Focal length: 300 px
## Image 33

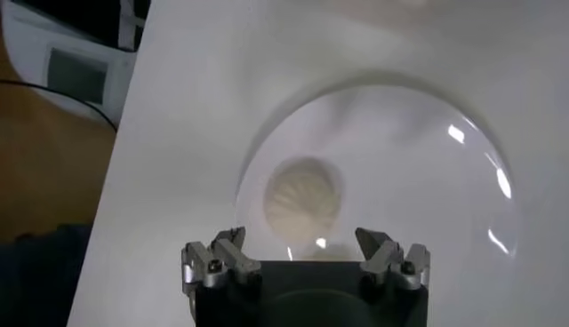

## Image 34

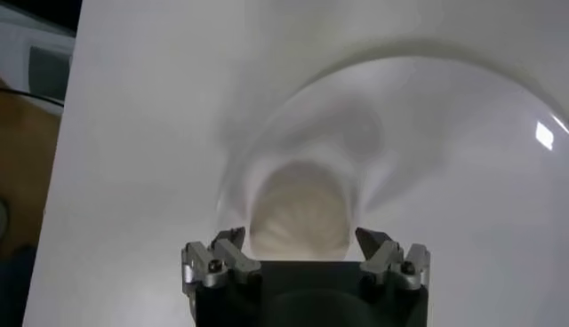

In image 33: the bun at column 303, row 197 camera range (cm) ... 33.9
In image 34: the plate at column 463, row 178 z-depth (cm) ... 24.5
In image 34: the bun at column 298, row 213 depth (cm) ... 23.5
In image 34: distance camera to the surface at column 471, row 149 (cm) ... 24.1
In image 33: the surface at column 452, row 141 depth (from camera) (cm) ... 32.9
